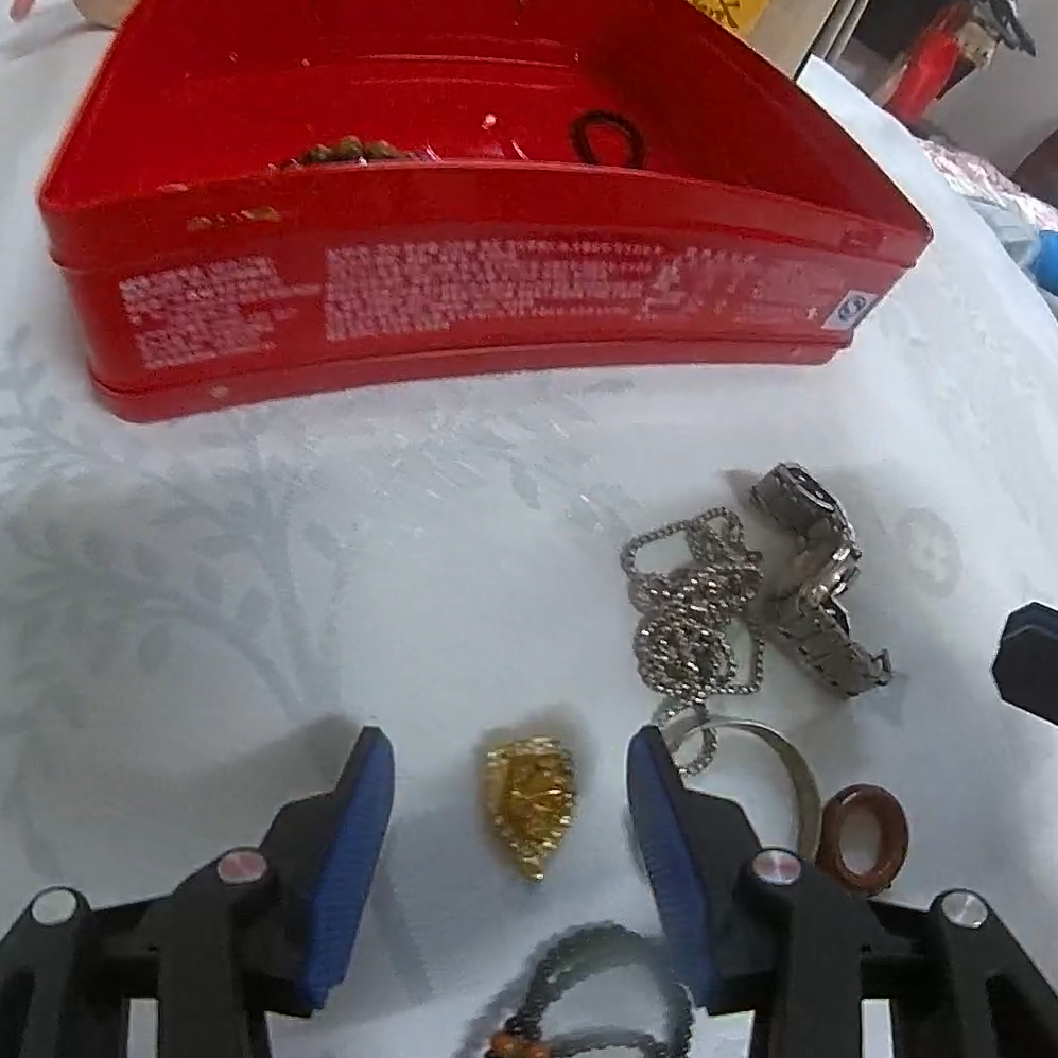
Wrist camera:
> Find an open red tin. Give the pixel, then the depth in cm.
column 466, row 314, 15cm
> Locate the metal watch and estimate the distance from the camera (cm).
column 811, row 570, 15cm
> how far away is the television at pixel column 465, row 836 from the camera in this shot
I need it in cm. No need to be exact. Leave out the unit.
Not found
